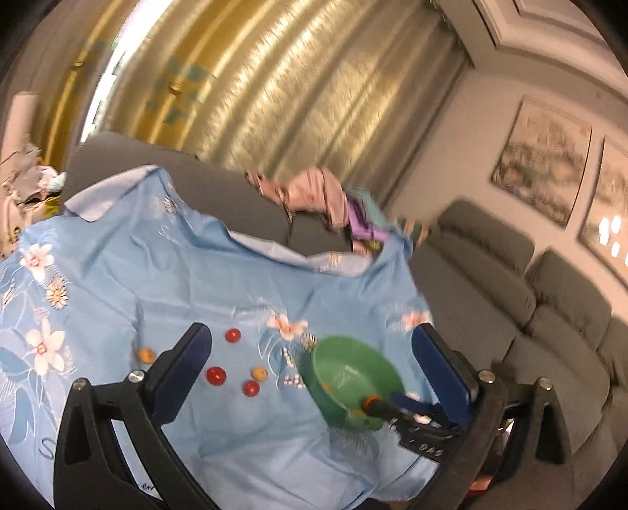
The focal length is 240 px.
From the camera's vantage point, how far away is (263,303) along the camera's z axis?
0.566 m

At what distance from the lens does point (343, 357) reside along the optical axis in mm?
488

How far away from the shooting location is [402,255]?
972mm

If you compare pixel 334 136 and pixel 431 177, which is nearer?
pixel 334 136

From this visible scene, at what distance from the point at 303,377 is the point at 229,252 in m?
0.449

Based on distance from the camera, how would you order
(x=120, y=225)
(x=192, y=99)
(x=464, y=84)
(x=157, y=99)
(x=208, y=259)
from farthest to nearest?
1. (x=464, y=84)
2. (x=192, y=99)
3. (x=157, y=99)
4. (x=208, y=259)
5. (x=120, y=225)

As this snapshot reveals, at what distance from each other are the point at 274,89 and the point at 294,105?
0.129 m

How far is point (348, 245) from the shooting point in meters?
0.948

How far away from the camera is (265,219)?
0.759m

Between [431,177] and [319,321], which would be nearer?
[319,321]

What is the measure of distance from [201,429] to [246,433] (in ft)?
0.213

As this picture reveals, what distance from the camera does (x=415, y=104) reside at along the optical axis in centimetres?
125.7

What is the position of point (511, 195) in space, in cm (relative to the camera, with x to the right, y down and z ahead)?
(117.6, -36.3, 104.9)

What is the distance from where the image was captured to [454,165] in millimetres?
1354

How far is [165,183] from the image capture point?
1.728 ft

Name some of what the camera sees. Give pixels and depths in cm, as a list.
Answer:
- bowl (353, 353): 49.3 cm
- tomatoes (216, 376): 31.4 cm

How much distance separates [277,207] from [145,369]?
63.4cm

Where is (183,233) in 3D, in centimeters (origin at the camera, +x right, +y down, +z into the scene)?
(-36.7, -6.5, 60.0)
